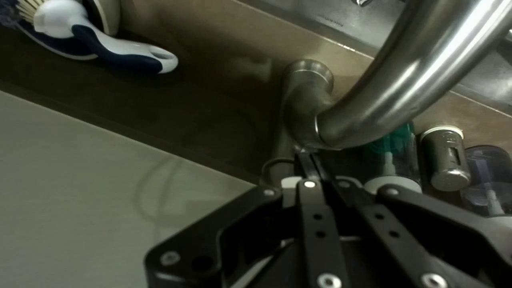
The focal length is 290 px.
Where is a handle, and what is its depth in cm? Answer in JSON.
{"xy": [141, 57], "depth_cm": 32.0}
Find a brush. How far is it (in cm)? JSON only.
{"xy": [57, 16], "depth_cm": 29.6}
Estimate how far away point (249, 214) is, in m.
0.11
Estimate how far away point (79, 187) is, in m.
0.31
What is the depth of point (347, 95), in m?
0.15
